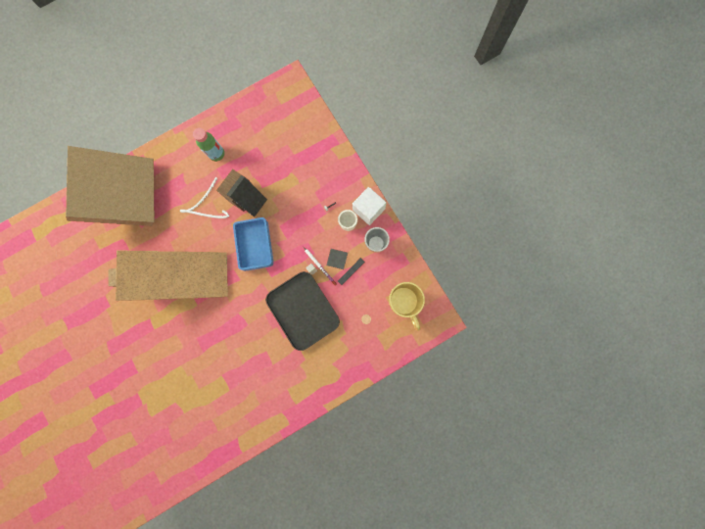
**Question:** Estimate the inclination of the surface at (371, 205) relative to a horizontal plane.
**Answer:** About 0 degrees

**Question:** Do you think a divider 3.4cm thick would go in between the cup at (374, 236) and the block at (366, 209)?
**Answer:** No

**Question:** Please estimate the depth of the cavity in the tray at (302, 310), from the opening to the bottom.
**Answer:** About 1.3cm

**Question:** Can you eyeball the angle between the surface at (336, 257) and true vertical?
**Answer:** About 90 degrees

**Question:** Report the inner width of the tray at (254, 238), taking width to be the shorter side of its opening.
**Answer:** About 7.5cm

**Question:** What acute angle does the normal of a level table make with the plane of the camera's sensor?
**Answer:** About 82 degrees

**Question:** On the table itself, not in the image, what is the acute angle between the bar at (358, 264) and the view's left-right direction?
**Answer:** About 45 degrees

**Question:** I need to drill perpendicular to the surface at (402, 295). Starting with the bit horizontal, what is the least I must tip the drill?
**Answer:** About 90 degrees

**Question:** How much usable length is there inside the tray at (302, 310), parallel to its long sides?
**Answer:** About 16.2cm

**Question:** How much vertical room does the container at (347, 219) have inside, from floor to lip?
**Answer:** About 3.1cm

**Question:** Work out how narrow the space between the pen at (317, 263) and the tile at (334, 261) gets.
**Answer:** About 1.0cm

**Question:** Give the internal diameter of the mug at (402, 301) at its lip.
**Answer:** About 7.4cm

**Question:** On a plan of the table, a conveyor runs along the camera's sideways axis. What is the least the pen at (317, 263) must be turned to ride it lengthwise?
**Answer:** About 49 degrees

